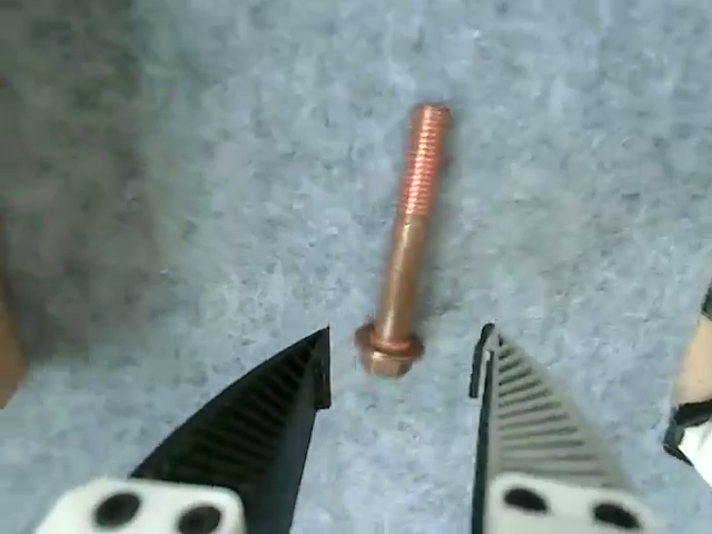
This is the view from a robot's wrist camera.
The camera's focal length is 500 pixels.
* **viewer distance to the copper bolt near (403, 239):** 12.9 centimetres
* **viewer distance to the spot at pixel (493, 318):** 14.7 centimetres
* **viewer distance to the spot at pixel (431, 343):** 14.9 centimetres
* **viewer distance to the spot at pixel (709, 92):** 12.3 centimetres
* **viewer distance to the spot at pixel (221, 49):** 10.8 centimetres
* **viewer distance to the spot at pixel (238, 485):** 7.9 centimetres
